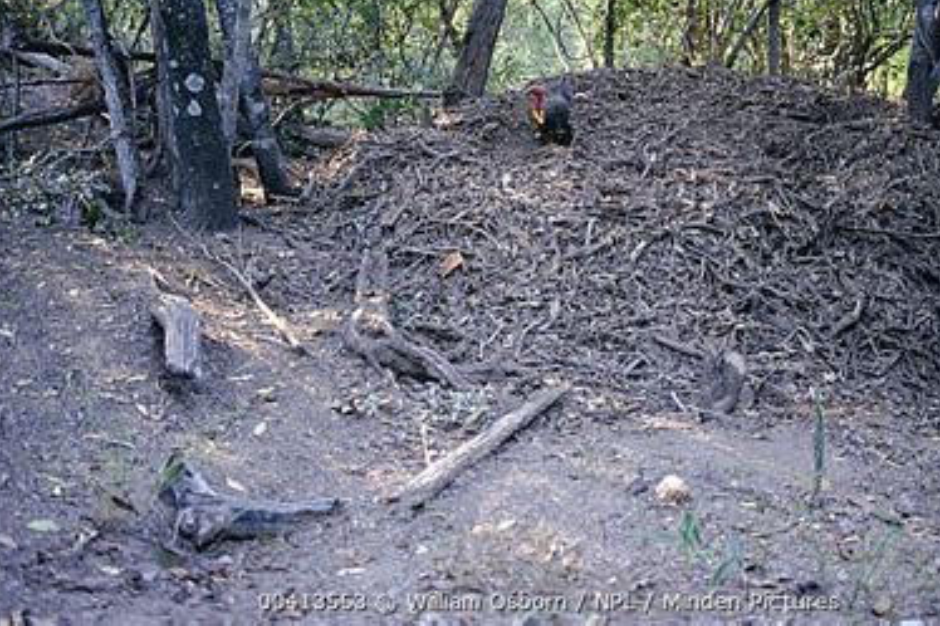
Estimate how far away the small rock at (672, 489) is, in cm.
384.4
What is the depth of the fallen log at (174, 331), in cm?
471.1
